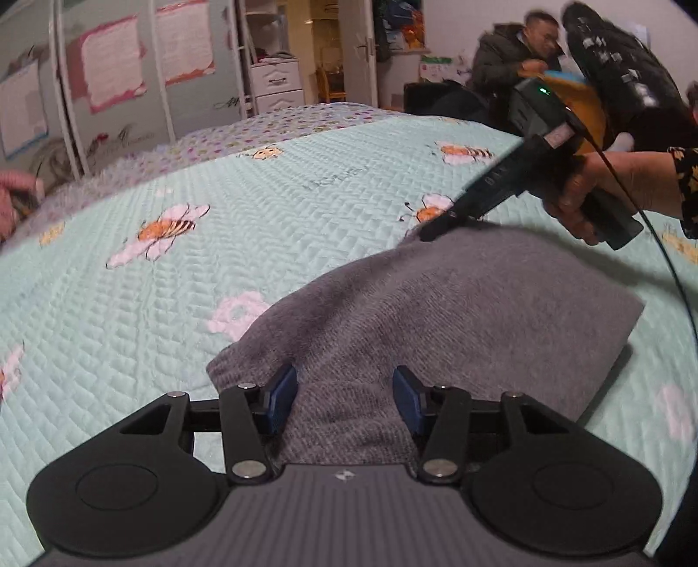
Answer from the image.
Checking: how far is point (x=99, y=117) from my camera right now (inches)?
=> Approximately 57.2 in
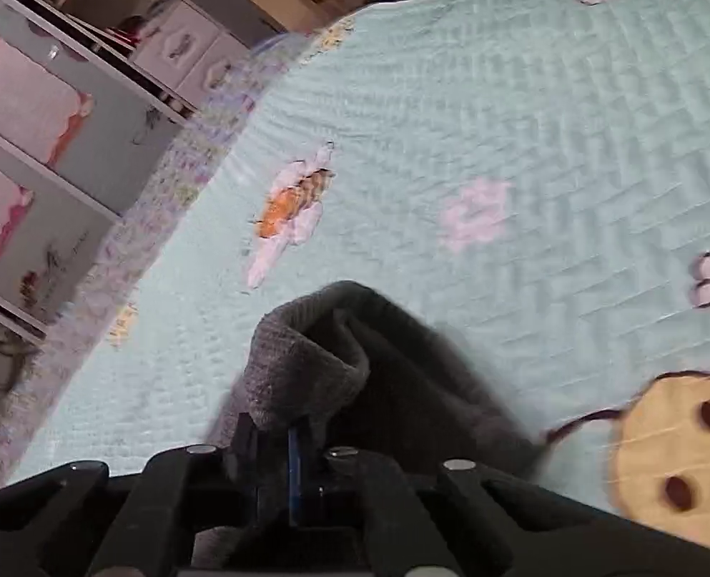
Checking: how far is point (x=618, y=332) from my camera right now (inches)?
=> Approximately 6.8 in
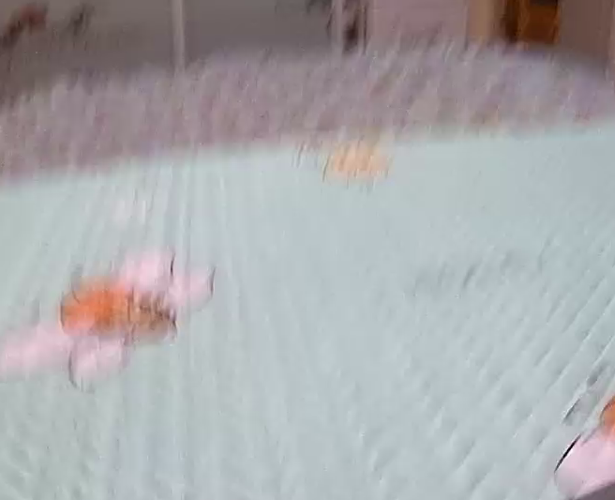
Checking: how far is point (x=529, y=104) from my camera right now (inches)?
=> Approximately 41.8 in
